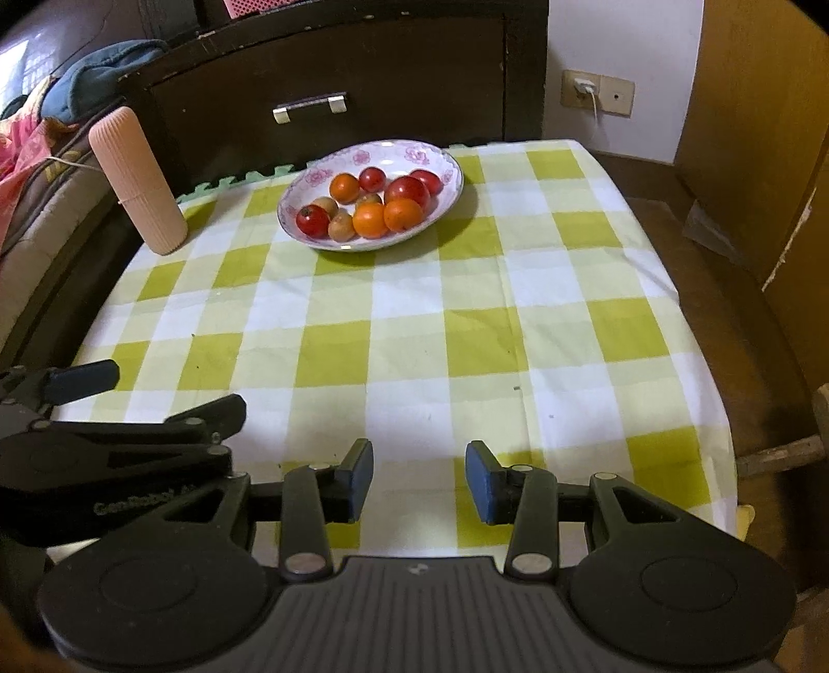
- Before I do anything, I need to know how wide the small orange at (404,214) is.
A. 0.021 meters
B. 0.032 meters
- B
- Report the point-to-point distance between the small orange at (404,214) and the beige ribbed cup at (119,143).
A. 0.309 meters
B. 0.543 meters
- A
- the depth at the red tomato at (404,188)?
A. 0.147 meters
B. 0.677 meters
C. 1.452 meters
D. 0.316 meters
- D
